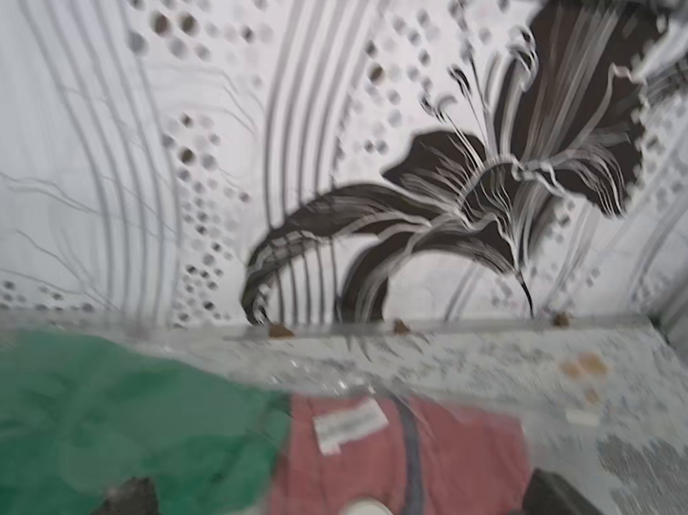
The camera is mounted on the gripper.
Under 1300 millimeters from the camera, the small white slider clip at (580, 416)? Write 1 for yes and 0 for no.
1
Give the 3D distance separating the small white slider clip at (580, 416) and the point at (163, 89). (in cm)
Approximately 57.2 centimeters.
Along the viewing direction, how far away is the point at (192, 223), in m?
0.484 meters or so.
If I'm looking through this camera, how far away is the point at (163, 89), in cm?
39.2 centimeters, roughly.
